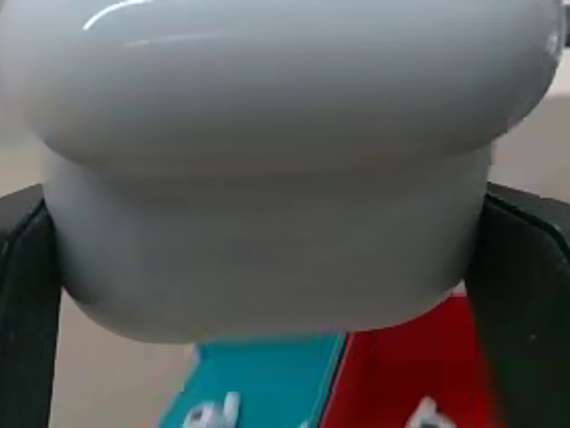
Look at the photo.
The point at (191,99) is at a depth of 7.2 cm.
The point at (346,164) and the point at (461,51) are 1.6 cm apart.
From where the picture was taken, the point at (346,164) is about 8.1 cm away.
The point at (191,99) lies at a distance from the point at (35,217) of about 2.6 cm.
Relative to the camera, the point at (219,273) sits at a depth of 9.1 cm.
As far as I can tell, the point at (35,217) is 8.6 cm from the camera.
In camera coordinates, the point at (191,311) has a depth of 9.3 cm.
